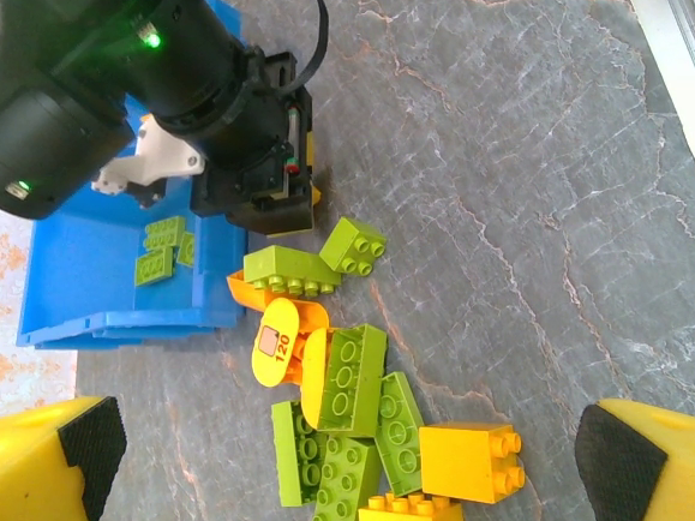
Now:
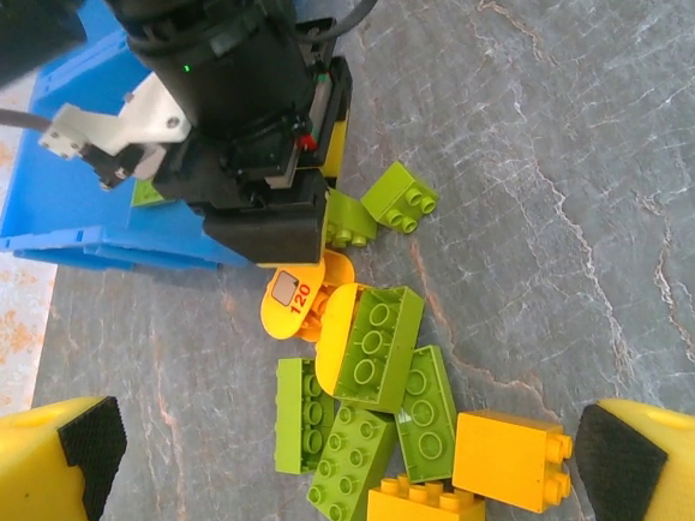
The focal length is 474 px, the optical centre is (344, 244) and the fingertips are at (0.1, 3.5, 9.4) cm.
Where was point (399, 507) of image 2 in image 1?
[385, 520]
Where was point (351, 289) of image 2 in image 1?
[321, 333]
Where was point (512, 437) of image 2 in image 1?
[462, 441]
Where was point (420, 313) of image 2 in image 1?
[384, 345]
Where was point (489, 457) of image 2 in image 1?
[447, 462]
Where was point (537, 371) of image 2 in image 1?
[485, 380]
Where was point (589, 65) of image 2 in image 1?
[487, 111]
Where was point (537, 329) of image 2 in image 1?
[480, 343]
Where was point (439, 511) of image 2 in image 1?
[418, 518]
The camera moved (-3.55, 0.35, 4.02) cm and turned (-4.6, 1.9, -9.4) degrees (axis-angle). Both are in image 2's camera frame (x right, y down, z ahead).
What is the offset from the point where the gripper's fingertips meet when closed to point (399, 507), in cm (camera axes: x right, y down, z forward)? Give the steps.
Match in image 1: (385, 520)
Lens distortion: small
Without the rotation = (385, 520) rotated by (4.6, -1.9, 9.4) degrees = (327, 473)
Parallax in x = 327 - 399 = -72 px
Pixels from centre = 327 - 344 = -17 px
Depth = (focal length × move right - pixels from centre × move ahead) / parallax = (474 × (-3.55) - (-17) × 4.02) / (-72) = (-1682.7 - (-68.34)) / (-72) = -1614.36 / (-72) = 22.4 cm
Right of the camera = (x - centre x) × depth / focal length = (399 - 344) × 22.4 / 474 = 2.6 cm
Down from the camera = (y - centre y) × depth / focal length = (507 - 244) × 22.4 / 474 = 12.4 cm
Offset = (right, down, depth) - fingertips = (2.6, 12.4, 22.4) - (0.1, 3.5, 9.4) = (2.5, 8.9, 13.0) cm
Between the fingers? no
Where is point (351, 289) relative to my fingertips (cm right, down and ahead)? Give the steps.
Match in image 1: (321, 333)
Lens distortion: small
Without the rotation = (321, 333) rotated by (4.6, -1.9, 9.4) degrees = (295, 288)
Parallax in x = 295 - 351 = -56 px
Pixels from centre = 295 - 344 = -49 px
Depth = (focal length × move right - pixels from centre × move ahead) / parallax = (474 × (-3.55) - (-49) × 4.02) / (-56) = (-1682.7 - (-196.98)) / (-56) = -1485.72 / (-56) = 26.5 cm
Right of the camera = (x - centre x) × depth / focal length = (351 - 344) × 26.5 / 474 = 0.4 cm
Down from the camera = (y - centre y) × depth / focal length = (289 - 244) × 26.5 / 474 = 2.5 cm
Offset = (right, down, depth) - fingertips = (0.4, 2.5, 26.5) - (0.1, 3.5, 9.4) = (0.3, -1.0, 17.1) cm
Between the fingers? no
